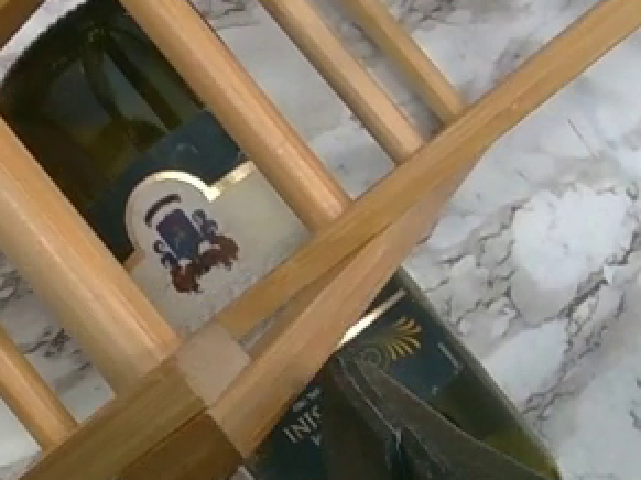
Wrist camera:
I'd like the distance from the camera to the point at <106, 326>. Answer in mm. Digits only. 135
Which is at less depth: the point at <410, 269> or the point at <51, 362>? point at <51, 362>
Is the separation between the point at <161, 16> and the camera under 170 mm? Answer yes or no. no
